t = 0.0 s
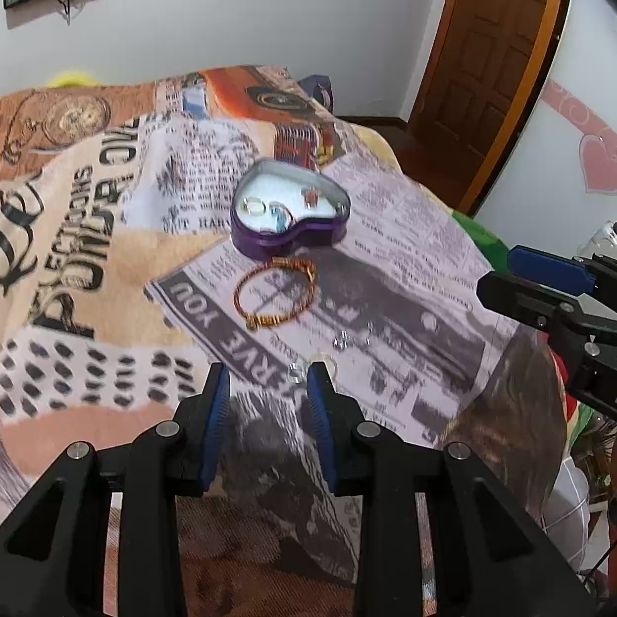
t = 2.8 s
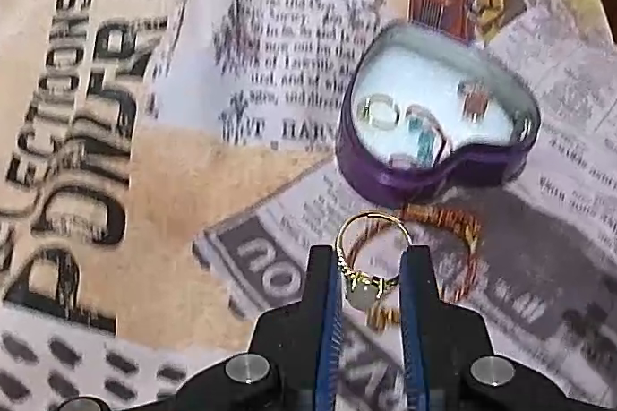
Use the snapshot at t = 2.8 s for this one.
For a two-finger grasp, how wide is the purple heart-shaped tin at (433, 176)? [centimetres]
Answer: roughly 9.7 cm
